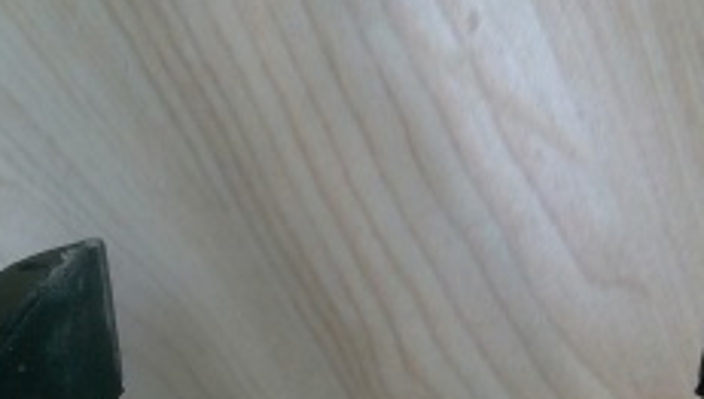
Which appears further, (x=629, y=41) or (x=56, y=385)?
(x=629, y=41)

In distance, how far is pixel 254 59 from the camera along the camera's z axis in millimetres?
152

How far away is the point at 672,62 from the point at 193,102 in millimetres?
113

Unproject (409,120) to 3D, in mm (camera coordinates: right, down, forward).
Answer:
(14, -18, 157)

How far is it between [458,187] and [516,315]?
0.038 meters

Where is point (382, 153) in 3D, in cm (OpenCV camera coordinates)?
(0.7, -1.1, 15.9)

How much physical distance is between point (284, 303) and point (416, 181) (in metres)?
0.045

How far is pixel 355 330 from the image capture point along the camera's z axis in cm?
16.8

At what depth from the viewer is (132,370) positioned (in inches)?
6.60

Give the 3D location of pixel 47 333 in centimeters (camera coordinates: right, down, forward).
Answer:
(-3.3, 1.4, 7.1)

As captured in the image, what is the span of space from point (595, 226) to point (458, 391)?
5.6 centimetres

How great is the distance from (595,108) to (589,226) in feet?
0.098

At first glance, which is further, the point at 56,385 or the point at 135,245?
the point at 135,245

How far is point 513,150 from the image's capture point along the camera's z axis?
16.1 centimetres

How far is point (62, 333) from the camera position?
0.244 feet

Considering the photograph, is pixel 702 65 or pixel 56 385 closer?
pixel 56 385

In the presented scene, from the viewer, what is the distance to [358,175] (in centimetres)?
16.0

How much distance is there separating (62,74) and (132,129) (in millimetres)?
18

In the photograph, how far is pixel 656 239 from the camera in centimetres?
16.8

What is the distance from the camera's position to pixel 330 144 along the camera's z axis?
0.157 metres

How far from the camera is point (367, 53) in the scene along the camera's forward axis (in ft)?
0.502
